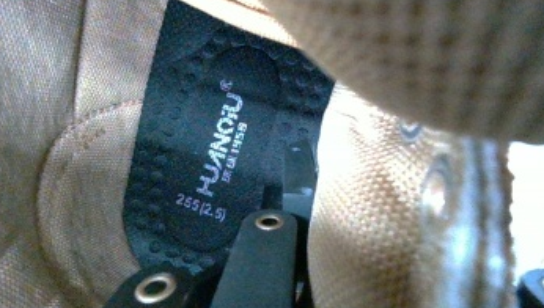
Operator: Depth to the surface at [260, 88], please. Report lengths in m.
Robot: 0.133 metres or so.
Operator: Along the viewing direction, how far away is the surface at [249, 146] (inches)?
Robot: Close to 5.4 inches.
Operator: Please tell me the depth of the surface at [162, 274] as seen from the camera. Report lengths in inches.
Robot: That's 2.4 inches.
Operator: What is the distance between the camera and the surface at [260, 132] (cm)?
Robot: Around 13.7 centimetres.
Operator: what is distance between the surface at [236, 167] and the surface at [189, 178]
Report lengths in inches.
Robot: Looks like 0.8 inches.
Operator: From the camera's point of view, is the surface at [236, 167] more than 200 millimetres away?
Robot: no
